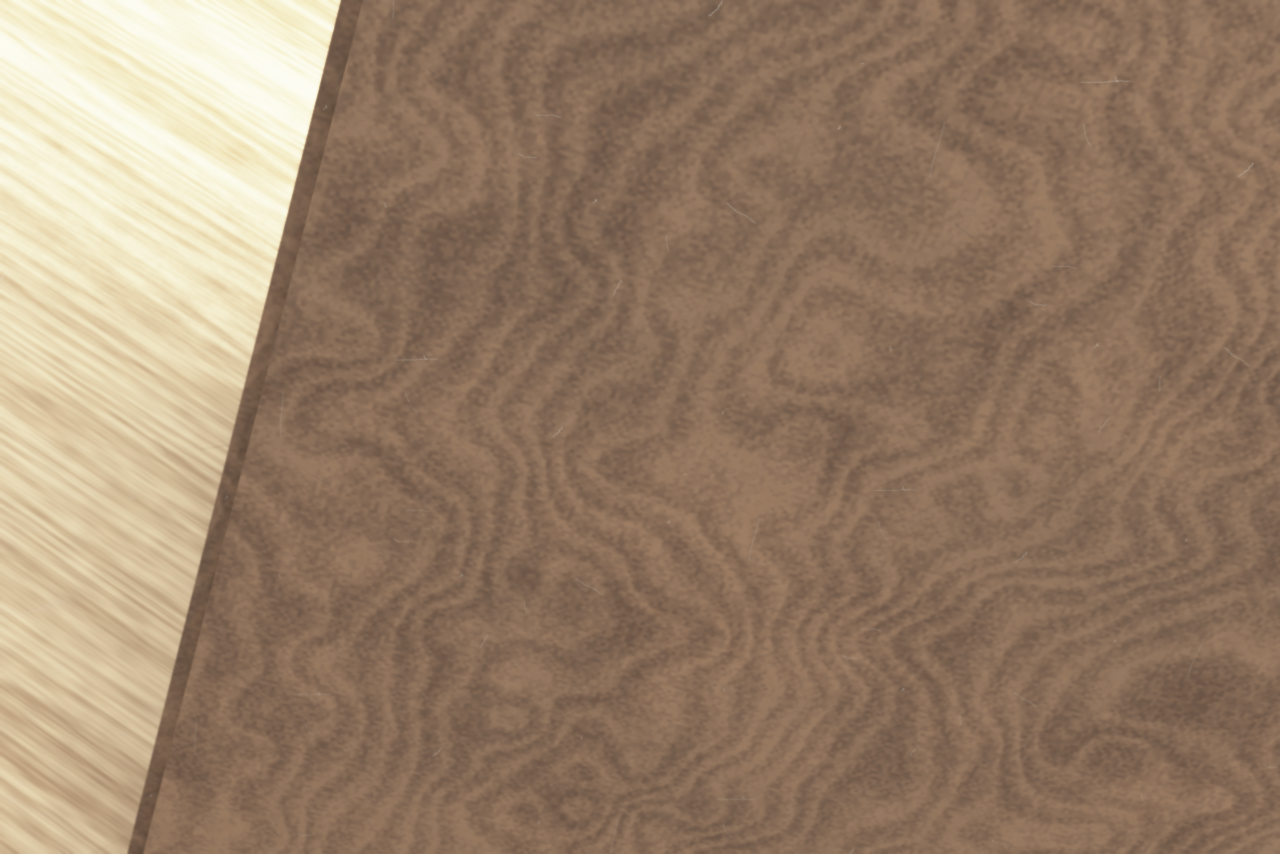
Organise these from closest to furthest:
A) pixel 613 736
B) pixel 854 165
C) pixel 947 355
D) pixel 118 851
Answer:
pixel 854 165 → pixel 947 355 → pixel 613 736 → pixel 118 851

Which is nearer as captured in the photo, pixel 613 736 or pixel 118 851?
pixel 613 736

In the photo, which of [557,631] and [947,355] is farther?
[557,631]

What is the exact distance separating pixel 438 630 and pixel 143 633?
0.323 metres

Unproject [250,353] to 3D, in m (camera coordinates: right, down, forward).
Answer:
(-0.151, -0.028, 0.850)

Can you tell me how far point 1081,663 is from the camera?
429mm

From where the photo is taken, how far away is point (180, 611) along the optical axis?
0.741m

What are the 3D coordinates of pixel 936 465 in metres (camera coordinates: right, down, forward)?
(0.054, 0.007, 0.399)

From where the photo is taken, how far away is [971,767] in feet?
1.475

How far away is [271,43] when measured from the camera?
3.338 feet

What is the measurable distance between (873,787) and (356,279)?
0.520ft

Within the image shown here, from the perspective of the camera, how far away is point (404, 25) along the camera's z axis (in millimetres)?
348

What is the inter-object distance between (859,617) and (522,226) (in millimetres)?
108

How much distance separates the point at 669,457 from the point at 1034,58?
102 mm

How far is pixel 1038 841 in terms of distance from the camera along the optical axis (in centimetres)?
46.3

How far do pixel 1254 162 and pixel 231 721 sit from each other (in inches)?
9.11

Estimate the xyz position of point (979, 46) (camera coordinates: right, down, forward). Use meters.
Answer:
(0.053, -0.060, 0.345)

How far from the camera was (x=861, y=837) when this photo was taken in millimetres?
465

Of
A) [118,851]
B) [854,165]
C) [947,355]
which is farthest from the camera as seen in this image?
[118,851]

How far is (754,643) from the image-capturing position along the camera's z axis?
1.412 ft

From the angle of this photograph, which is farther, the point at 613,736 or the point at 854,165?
the point at 613,736

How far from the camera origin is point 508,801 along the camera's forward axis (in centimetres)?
46.3

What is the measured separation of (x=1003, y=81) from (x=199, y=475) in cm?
49.8
